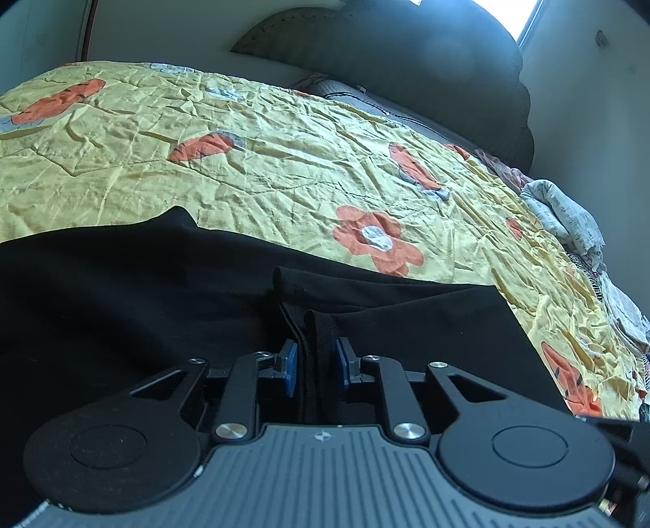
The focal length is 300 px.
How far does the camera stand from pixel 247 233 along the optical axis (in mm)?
224

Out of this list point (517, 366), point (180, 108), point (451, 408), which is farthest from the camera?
point (180, 108)

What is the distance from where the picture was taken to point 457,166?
674mm

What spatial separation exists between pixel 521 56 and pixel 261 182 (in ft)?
6.23

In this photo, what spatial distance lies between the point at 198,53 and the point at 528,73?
183.9 centimetres

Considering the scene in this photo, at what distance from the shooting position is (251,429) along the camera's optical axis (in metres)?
0.06

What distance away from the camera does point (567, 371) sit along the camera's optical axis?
0.858ft

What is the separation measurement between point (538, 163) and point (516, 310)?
205.6 cm

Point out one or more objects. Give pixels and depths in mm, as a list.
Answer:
- dark padded headboard [406,61]: 1162 mm
- yellow flowered bedspread [264,163]: 310 mm

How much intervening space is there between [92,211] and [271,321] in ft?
0.52

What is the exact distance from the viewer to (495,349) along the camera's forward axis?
0.703 feet

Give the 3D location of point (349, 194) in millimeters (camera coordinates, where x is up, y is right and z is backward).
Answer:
(87, 31, -332)

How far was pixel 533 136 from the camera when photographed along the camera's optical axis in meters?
1.56

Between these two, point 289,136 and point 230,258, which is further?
point 289,136

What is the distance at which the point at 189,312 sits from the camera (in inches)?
5.86

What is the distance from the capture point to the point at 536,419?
0.176 ft

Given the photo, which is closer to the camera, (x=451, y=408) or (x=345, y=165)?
(x=451, y=408)

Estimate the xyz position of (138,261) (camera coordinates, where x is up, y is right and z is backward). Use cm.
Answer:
(0.6, -10.4, -14.9)
